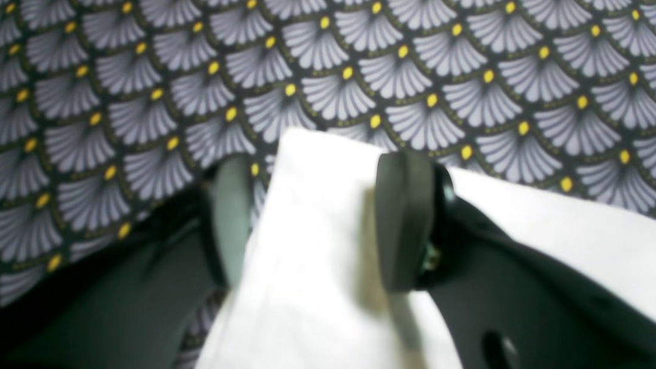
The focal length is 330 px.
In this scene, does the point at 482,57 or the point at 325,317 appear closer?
the point at 325,317

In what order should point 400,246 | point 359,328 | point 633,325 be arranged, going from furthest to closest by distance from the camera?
point 359,328, point 400,246, point 633,325

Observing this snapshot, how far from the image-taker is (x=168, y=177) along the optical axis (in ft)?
0.445

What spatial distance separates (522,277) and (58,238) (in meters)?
0.162

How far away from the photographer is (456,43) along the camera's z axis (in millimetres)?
155

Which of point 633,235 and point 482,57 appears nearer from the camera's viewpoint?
point 633,235

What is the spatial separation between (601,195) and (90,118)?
21.7cm

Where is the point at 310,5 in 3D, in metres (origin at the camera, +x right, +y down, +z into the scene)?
(-0.009, -0.088, 0.164)

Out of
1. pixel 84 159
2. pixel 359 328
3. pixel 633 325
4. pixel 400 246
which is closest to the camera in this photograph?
pixel 633 325

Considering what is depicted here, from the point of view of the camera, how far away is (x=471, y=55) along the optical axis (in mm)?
153

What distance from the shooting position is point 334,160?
0.446 feet

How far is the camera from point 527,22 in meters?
0.157

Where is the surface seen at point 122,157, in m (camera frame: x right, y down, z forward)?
(-0.089, -0.012, 0.140)

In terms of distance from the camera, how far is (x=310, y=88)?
14.8cm

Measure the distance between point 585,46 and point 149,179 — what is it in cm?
20.1

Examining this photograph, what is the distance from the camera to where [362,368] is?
4.31 inches

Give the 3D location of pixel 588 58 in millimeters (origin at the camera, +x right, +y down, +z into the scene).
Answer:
(116, -56, 150)

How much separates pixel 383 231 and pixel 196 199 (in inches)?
2.19

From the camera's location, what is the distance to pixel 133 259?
63 millimetres

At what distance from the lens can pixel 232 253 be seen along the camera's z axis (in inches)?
3.72

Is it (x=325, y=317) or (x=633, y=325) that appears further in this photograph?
(x=325, y=317)

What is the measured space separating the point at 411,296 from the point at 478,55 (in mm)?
111

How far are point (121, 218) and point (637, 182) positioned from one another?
0.206m
